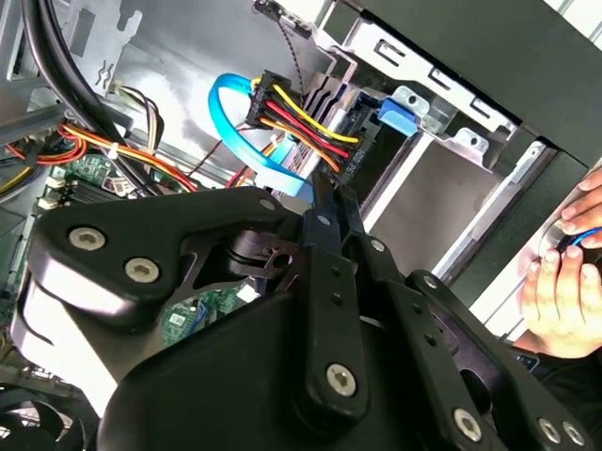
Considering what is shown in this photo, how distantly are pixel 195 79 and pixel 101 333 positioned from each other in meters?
0.263

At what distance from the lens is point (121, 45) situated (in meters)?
0.223

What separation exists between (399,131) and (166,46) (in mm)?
209

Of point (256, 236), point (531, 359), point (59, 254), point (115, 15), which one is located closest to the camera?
point (59, 254)

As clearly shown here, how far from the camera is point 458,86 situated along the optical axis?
0.476 feet

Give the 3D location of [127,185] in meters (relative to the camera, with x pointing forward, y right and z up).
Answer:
(0.291, -0.136, 0.030)

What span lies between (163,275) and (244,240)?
3.8 centimetres

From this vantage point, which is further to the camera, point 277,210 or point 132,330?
point 277,210

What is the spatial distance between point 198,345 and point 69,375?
29mm

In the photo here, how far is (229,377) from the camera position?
2.53 inches

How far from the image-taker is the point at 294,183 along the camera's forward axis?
0.533 ft

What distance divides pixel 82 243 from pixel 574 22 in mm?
390

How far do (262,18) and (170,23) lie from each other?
6.8 centimetres

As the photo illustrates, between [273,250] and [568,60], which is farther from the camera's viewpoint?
[568,60]

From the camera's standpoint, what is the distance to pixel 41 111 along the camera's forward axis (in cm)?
23.8

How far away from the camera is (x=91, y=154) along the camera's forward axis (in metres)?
0.290

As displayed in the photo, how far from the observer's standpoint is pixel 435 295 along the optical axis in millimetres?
112

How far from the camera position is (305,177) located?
7.08 inches

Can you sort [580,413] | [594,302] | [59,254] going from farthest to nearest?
[580,413] → [594,302] → [59,254]

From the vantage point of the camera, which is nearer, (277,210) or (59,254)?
(59,254)

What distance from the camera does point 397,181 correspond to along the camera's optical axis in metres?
0.176

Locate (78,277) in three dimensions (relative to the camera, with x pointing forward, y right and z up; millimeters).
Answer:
(65, -39, -10)

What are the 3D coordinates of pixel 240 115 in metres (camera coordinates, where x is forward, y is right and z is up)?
(0.304, -0.049, 0.089)
